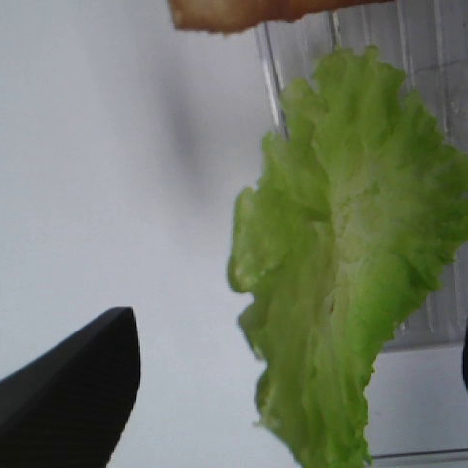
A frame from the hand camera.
What depth would a depth sensor at the camera report for the bread? Tell me briefly.
I'd say 87 millimeters.
Camera view: the green lettuce leaf left or right of the gripper? Tell me briefly.
I'm going with right.
In which lateral direction, left or right, does the bread sit relative to the gripper? Tell me briefly.
Going by the photo, left.
Before grasping, in my camera's picture, do I need to go up or down to point straight at the green lettuce leaf? Tell me briefly.
Move the hand up.
How far must I push the gripper forward so the fingertips line up with the green lettuce leaf? Tell me briefly.
38 millimeters in the pointing direction.
